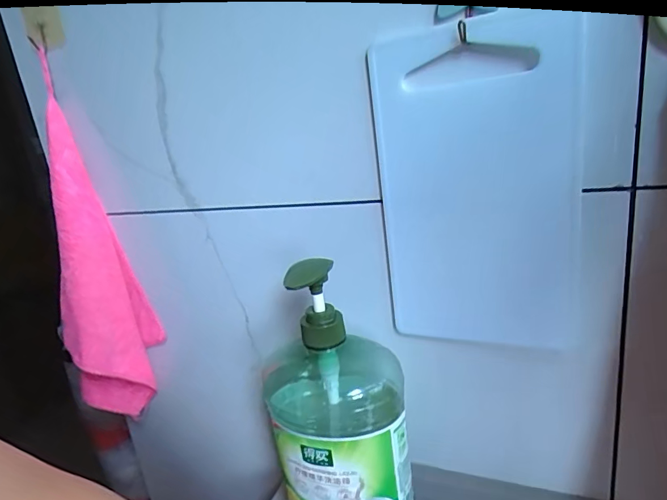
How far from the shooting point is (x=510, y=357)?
37.2 centimetres

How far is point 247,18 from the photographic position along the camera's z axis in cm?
29.2

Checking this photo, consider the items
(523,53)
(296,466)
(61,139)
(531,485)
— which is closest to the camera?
(523,53)

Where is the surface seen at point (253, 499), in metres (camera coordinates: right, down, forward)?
(-0.103, 0.324, 0.557)

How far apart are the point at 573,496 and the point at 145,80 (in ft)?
1.890

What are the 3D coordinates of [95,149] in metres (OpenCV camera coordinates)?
(-0.284, -0.119, 0.511)

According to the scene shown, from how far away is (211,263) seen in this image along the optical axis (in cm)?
49.5

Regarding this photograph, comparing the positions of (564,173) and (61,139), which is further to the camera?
(61,139)

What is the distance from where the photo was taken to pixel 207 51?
0.368 meters

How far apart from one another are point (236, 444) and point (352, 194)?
1.244 feet

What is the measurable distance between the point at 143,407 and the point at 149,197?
0.290 metres

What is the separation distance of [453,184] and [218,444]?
1.514 ft

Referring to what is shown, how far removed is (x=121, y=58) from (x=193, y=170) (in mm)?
136

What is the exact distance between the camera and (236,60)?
0.337 meters

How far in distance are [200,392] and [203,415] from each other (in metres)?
0.032

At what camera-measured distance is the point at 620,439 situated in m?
0.363

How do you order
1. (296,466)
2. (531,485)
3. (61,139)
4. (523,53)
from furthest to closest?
(61,139) → (531,485) → (296,466) → (523,53)

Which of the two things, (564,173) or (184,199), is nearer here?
(564,173)

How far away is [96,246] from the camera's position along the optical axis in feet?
1.649

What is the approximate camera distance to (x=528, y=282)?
486 millimetres

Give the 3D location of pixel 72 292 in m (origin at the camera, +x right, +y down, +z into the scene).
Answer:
(-0.293, 0.048, 0.481)

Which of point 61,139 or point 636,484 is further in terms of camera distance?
point 61,139

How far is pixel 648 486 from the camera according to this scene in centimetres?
36.0
